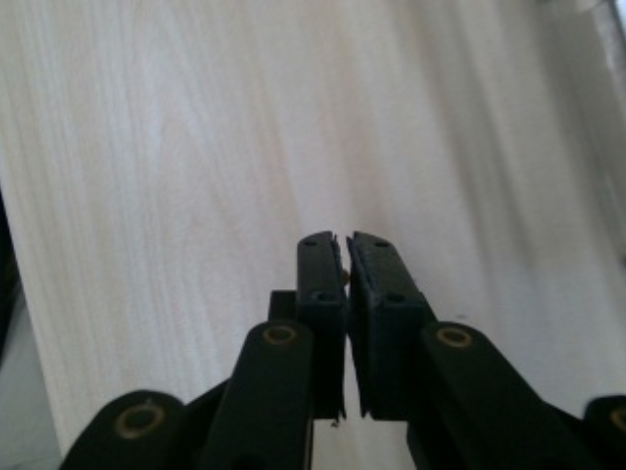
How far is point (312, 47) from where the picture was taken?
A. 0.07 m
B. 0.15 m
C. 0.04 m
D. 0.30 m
B
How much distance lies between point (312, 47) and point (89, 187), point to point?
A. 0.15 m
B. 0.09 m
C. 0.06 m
B
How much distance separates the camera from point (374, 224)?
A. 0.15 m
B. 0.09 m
A
